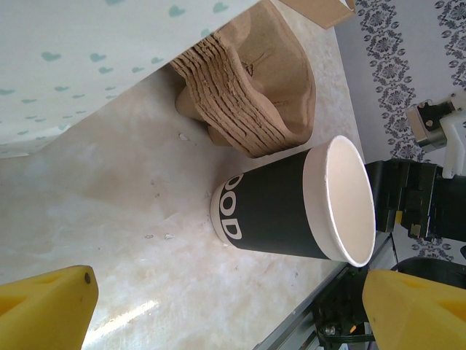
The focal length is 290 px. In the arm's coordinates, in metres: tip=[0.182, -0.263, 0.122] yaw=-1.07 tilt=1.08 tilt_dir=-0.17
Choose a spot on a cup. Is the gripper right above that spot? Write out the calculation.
Cup: pixel (304, 204)
Where the gripper would land: (84, 274)
Gap right in the picture ~ 0.084 m
Gap up in the picture ~ 0.041 m
Picture right, in the arm's axes = (cos(yaw), sin(yaw)) = (cos(-1.07), sin(-1.07)) = (0.480, -0.877)
Picture up, in the arm's axes = (-sin(yaw), cos(yaw)) = (0.877, 0.480)
Move = gap right * picture right + gap up * picture up = 0.084 * (0.480, -0.877) + 0.041 * (0.877, 0.480) = (0.076, -0.054) m
New position = tip + move = (0.182, -0.263) + (0.076, -0.054) = (0.258, -0.317) m
Length of the move = sqrt(0.076**2 + (-0.054)**2) = 0.093 m
Lined up (within 0.02 m)? 0.093 >= 0.02, so no
